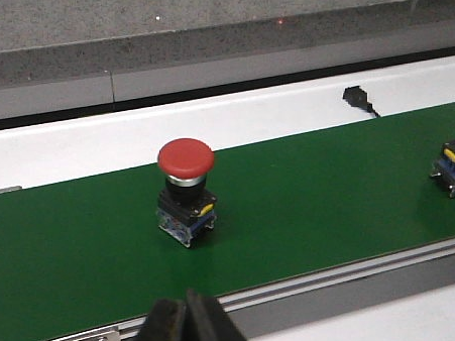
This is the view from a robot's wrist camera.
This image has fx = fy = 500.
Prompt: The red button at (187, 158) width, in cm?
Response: 3.6

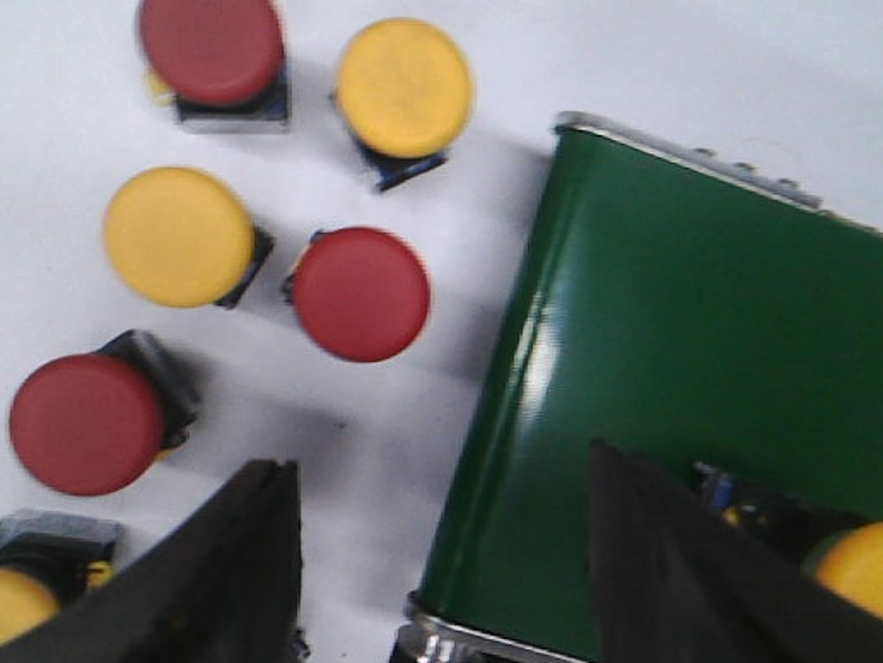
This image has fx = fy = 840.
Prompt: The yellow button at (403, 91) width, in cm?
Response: 3.7

